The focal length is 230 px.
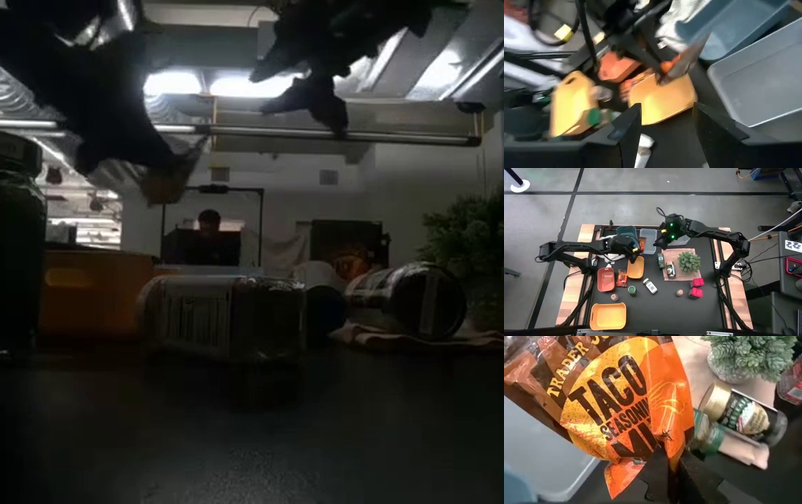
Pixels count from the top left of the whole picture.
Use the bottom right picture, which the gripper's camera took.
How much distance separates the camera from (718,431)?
29.2 cm

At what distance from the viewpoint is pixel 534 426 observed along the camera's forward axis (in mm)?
268

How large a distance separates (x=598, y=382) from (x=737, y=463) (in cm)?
28.0

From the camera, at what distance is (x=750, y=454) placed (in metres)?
0.331

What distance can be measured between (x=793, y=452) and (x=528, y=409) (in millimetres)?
394

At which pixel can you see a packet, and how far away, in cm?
(605, 383), 10.1 cm

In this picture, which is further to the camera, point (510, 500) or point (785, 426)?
point (785, 426)

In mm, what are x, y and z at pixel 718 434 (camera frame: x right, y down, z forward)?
(82, 18, 290)

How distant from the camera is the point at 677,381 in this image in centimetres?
10.0

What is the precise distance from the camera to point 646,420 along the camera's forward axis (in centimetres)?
10.6

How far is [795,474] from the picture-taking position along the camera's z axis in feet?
1.139

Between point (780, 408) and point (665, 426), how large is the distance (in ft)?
1.323

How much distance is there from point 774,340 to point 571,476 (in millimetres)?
322

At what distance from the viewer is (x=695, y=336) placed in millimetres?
467

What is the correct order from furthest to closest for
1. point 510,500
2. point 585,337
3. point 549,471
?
1. point 549,471
2. point 510,500
3. point 585,337

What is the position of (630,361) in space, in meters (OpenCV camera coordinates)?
(-0.010, -0.025, 0.099)

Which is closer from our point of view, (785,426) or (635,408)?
(635,408)

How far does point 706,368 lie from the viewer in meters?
0.419
